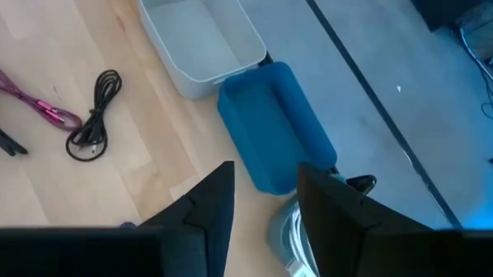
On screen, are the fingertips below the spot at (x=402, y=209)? no
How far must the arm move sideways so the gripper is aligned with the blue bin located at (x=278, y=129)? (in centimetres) right 5.1 centimeters
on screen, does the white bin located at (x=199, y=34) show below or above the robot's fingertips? above
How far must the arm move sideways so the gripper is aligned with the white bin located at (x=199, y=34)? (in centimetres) left 8.6 centimeters
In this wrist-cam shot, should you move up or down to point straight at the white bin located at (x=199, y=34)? up
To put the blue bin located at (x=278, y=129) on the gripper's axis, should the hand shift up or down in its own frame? down
